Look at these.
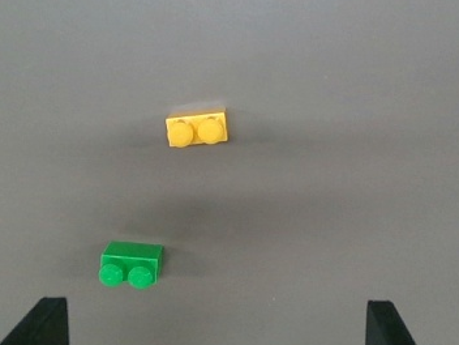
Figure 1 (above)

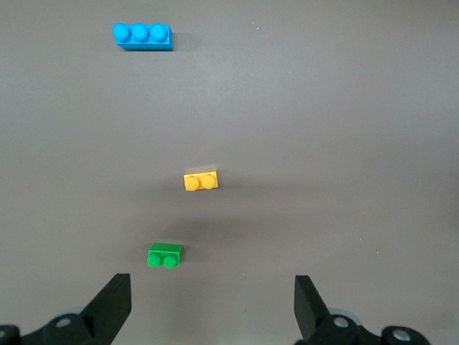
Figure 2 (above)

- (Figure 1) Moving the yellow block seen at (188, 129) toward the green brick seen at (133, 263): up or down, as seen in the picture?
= down
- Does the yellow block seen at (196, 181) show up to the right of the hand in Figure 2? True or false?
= False
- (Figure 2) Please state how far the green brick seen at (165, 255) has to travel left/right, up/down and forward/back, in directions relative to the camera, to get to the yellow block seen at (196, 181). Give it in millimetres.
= 68 right, 148 up, 30 back
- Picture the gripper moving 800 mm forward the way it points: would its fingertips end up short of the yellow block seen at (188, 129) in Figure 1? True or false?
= False
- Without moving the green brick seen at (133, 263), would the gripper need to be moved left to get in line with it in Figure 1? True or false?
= True
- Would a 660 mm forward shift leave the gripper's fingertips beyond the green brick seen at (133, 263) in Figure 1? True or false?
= True
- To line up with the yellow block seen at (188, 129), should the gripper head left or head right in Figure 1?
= left
